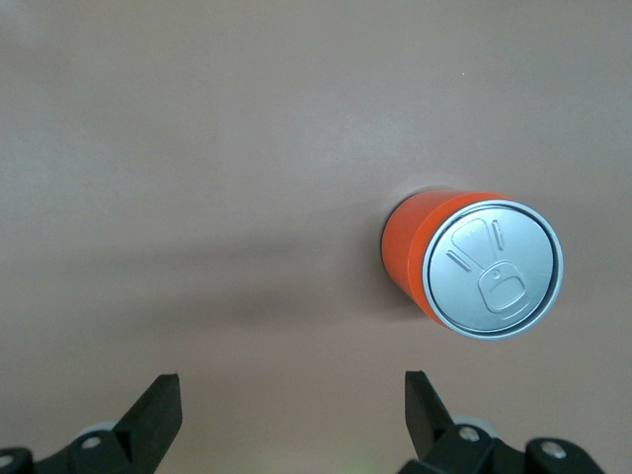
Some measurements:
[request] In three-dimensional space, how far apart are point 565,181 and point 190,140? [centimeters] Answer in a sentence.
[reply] In the real scene, point 565,181 and point 190,140 are separated by 61.5 cm, point to point.
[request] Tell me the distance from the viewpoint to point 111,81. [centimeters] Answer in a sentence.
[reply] By my estimate, point 111,81 is 59.2 cm from the camera.
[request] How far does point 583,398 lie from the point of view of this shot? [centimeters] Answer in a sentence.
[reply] Measured from the camera, point 583,398 is 68.0 cm away.
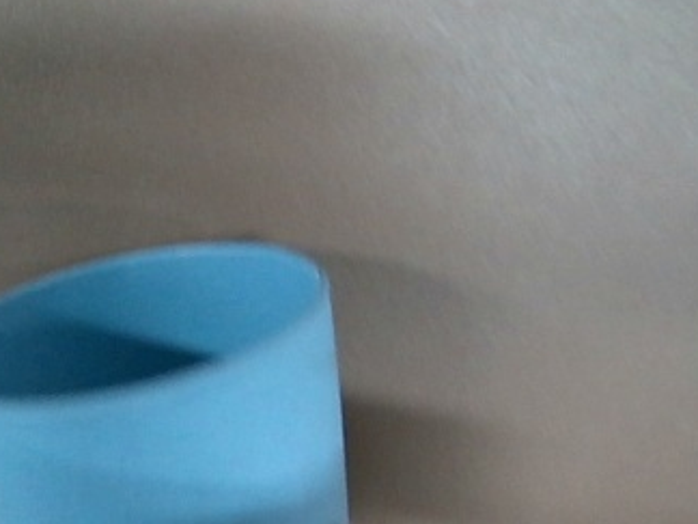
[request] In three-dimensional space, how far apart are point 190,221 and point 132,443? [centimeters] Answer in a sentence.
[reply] In the real scene, point 190,221 and point 132,443 are separated by 7.3 cm, point to point.
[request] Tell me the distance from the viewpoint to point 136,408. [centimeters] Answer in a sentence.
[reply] By my estimate, point 136,408 is 12.1 cm from the camera.
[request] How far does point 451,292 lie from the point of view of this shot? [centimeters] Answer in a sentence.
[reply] Measured from the camera, point 451,292 is 19.1 cm away.
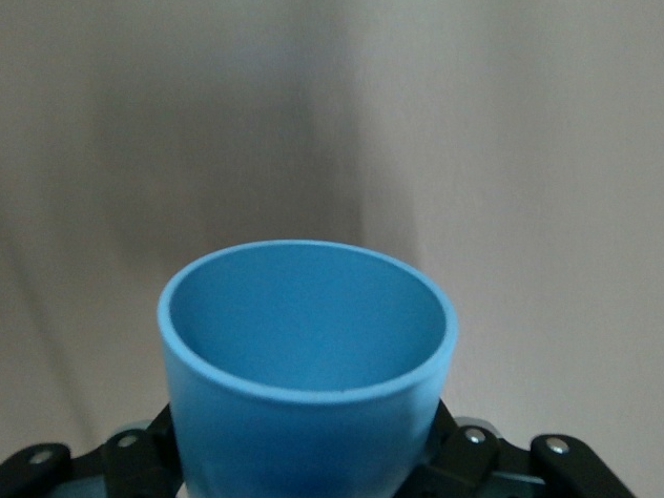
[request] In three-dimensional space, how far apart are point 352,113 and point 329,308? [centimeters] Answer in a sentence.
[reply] In the real scene, point 352,113 and point 329,308 are separated by 10.1 cm, point to point.
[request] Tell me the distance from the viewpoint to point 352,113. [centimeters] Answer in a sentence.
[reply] By my estimate, point 352,113 is 20.0 cm from the camera.
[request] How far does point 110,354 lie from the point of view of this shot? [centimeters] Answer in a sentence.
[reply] Measured from the camera, point 110,354 is 20.2 cm away.
